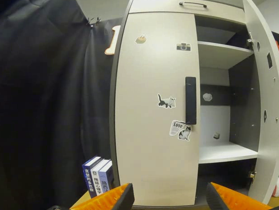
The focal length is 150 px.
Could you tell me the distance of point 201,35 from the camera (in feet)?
1.927

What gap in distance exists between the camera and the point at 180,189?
1.230ft

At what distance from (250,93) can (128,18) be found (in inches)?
22.11

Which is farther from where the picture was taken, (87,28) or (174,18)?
(87,28)

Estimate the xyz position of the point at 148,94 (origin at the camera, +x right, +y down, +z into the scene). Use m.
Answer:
(0.026, -0.034, 0.400)

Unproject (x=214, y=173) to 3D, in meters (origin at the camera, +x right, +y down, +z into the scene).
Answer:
(0.352, 0.375, 0.558)

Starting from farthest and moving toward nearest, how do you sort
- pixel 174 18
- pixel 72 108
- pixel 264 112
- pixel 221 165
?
pixel 72 108 → pixel 221 165 → pixel 174 18 → pixel 264 112

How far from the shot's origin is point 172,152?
38.3 cm

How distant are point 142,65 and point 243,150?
49.3 centimetres

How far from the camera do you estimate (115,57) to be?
1.383 ft

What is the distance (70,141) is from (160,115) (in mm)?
600

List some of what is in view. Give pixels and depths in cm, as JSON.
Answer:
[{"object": "open door", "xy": [267, 102], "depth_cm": 32.0}, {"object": "shoe cabinet", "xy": [156, 106], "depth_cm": 39.5}, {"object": "shelves", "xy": [226, 152], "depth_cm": 42.4}]

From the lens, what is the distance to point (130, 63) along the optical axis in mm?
415

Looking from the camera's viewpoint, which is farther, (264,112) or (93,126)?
(93,126)

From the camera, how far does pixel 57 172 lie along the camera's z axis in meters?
0.580

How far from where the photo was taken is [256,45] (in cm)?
35.0

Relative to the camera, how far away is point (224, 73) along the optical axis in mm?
620

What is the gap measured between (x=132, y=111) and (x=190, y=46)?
0.286 meters
